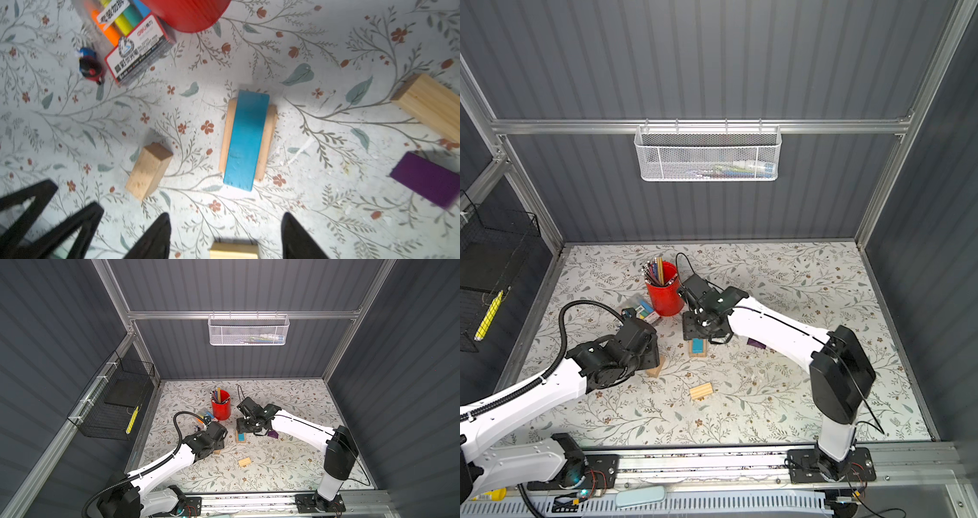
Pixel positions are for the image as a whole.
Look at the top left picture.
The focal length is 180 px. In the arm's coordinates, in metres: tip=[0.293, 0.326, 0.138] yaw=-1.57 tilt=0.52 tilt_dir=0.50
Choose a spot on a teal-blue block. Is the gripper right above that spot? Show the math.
Teal-blue block: at (246, 139)
Where the gripper would land: (247, 174)
Error right in the picture ≈ -0.001 m
Error up in the picture ≈ 0.032 m
Picture right, in the arm's axes = (cos(yaw), sin(yaw)) = (cos(-1.57), sin(-1.57)) = (0.001, -1.000)
Picture up, in the arm's axes = (-sin(yaw), cos(yaw)) = (1.000, 0.001)
Move = error right × picture right + error up × picture up = -0.001 × (0.001, -1.000) + 0.032 × (1.000, 0.001) = (0.032, 0.001) m
Goal = tip + move = (0.293, 0.326) + (0.032, 0.001) = (0.325, 0.327) m
Length of the move = √(0.032² + 0.001²) = 0.032 m
Lined up (within 0.02 m)? 0.032 ≥ 0.02, so no
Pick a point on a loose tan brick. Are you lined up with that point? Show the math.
Loose tan brick: at (148, 170)
Where the gripper would land: (247, 174)
Error right in the picture ≈ -0.125 m
Error up in the picture ≈ -0.008 m, after correcting for the viewing angle (in raw pixels, the point is above the landing spot)
Picture right, in the arm's axes = (cos(yaw), sin(yaw)) = (cos(-1.57), sin(-1.57)) = (0.001, -1.000)
Picture up, in the arm's axes = (-sin(yaw), cos(yaw)) = (1.000, 0.001)
Move = error right × picture right + error up × picture up = -0.125 × (0.001, -1.000) + (-0.008) × (1.000, 0.001) = (-0.008, 0.125) m
Goal = tip + move = (0.293, 0.326) + (-0.008, 0.125) = (0.285, 0.451) m
Length of the move = √((-0.008)² + 0.125²) = 0.125 m
Lined up (within 0.02 m)? 0.125 ≥ 0.02, so no
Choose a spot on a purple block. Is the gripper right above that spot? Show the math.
Purple block: at (429, 179)
Where the gripper would land: (247, 174)
Error right in the picture ≈ 0.161 m
Error up in the picture ≈ -0.001 m
Picture right, in the arm's axes = (cos(yaw), sin(yaw)) = (cos(-1.57), sin(-1.57)) = (0.001, -1.000)
Picture up, in the arm's axes = (-sin(yaw), cos(yaw)) = (1.000, 0.001)
Move = error right × picture right + error up × picture up = 0.161 × (0.001, -1.000) + (-0.001) × (1.000, 0.001) = (-0.001, -0.161) m
Goal = tip + move = (0.293, 0.326) + (-0.001, -0.161) = (0.292, 0.165) m
Length of the move = √((-0.001)² + (-0.161)²) = 0.161 m
Lined up (within 0.02 m)? 0.161 ≥ 0.02, so no
